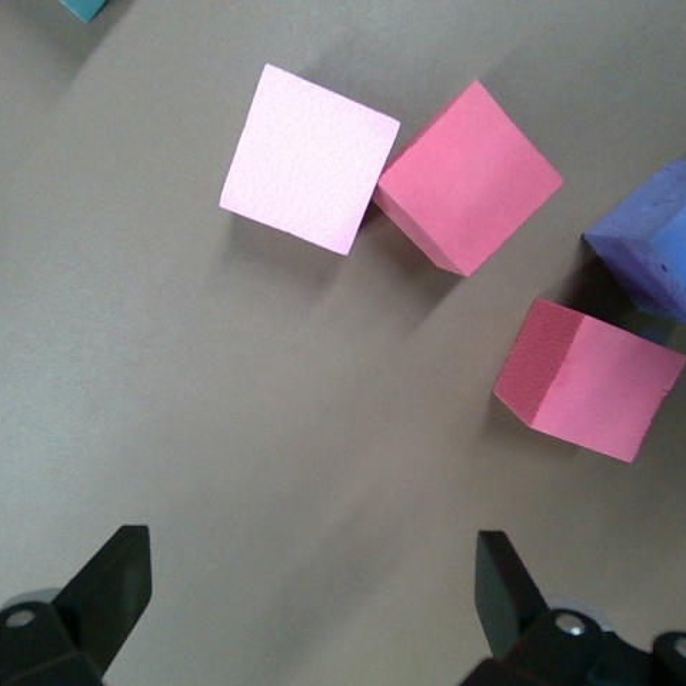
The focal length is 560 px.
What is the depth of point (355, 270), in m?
0.304
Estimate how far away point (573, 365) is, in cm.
26.6
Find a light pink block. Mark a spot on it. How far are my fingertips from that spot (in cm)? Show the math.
Where the fingertips would meet: at (313, 558), depth ≈ 16.4 cm
Light pink block: at (313, 149), depth ≈ 22.7 cm
Forward = object depth − fingertip depth = 22.7 − 16.4 = 6.3 cm
Right of the fingertips ≈ -0.4 cm
Down from the fingertips ≈ -14.4 cm
Distance = √(forward² + right² + down²) = √(6.3² + (-0.4)² + (-14.4)²) = 15.7 cm
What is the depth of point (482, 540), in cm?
14.4
